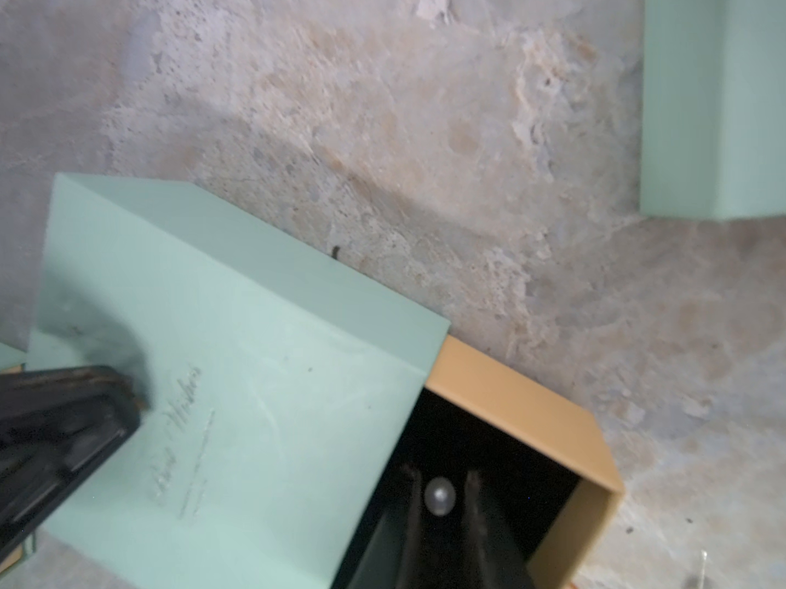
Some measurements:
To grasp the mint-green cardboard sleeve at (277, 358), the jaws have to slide left.
